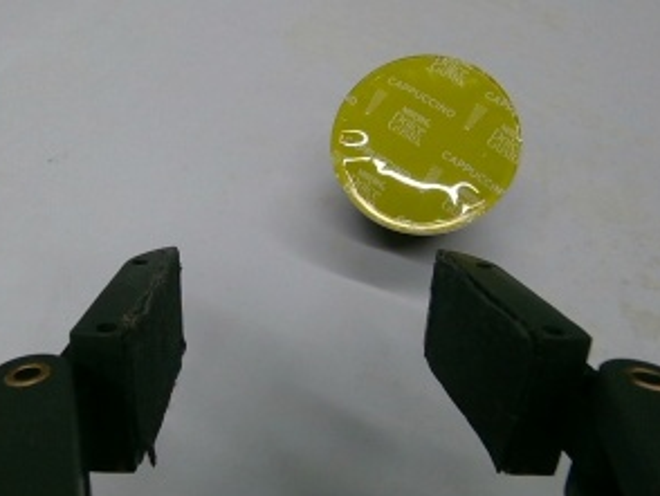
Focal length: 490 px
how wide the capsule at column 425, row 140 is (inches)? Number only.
2.1

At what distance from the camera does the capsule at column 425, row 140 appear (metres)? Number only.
0.138

